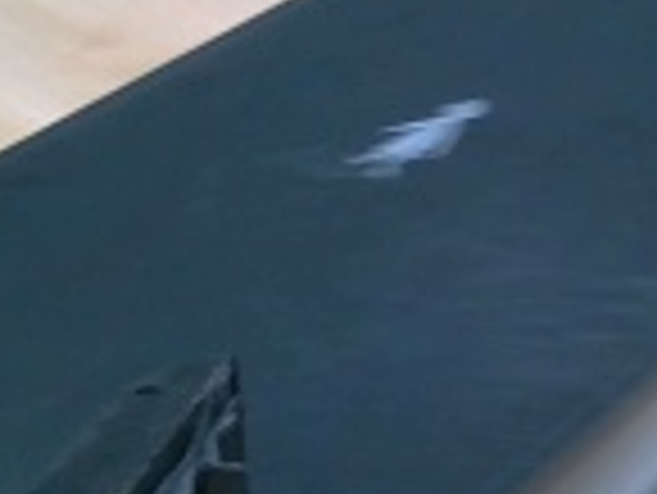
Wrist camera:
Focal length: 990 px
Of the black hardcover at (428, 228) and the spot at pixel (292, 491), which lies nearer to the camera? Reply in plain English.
Looks like the spot at pixel (292, 491).
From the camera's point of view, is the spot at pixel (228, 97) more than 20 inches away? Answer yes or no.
no
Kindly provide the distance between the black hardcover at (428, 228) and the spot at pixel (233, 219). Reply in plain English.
Just about 1.6 inches.
